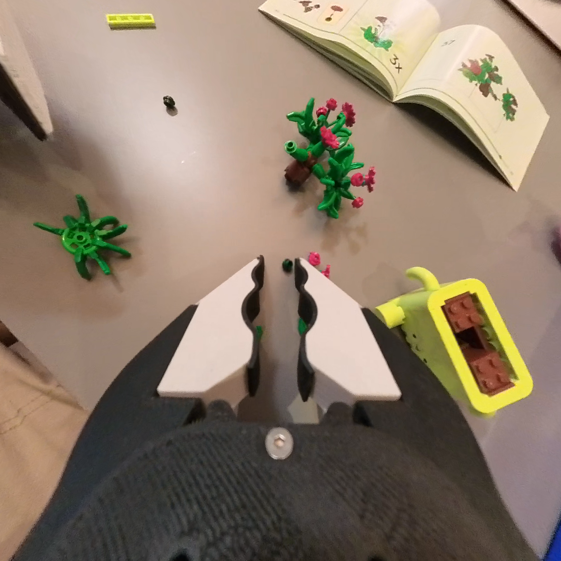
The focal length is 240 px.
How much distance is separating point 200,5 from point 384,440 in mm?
302

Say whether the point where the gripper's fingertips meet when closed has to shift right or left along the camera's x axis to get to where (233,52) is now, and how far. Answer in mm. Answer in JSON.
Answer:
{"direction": "left", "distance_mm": 37}

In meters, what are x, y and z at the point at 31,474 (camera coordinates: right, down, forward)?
(-0.157, 0.123, 0.148)

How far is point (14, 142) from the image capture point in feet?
0.481

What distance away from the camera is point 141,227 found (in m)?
0.150

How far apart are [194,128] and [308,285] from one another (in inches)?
5.80

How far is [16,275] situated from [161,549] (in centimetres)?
16.9

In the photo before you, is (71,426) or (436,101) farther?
(436,101)

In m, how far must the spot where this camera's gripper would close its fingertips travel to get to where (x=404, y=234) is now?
0.100

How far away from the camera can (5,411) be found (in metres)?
0.152

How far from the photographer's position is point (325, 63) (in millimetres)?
198

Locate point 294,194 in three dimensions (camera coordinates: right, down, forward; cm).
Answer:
(1.0, -6.3, 17.1)

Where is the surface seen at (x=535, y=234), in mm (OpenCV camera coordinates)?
(214, -38, 198)

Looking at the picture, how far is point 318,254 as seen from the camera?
0.155 m

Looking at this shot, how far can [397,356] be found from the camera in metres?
0.074

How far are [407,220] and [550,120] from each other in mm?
199

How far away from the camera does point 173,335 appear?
3.16 inches

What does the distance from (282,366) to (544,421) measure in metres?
0.192

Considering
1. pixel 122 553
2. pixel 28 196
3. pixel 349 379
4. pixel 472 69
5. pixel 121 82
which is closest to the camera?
pixel 122 553

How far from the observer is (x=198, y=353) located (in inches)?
2.91

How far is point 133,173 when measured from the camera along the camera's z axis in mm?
155

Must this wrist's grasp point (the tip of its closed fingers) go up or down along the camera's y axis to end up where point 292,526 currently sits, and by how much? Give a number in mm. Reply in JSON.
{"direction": "down", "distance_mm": 56}

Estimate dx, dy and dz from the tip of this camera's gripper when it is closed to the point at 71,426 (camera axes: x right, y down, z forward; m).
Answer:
(-0.140, 0.113, 0.005)

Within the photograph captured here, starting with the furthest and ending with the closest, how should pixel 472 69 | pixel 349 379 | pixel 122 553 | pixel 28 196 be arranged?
1. pixel 472 69
2. pixel 28 196
3. pixel 349 379
4. pixel 122 553

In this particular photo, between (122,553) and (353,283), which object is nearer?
(122,553)

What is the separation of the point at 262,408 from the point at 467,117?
26.0 cm

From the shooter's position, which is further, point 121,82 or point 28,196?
point 121,82
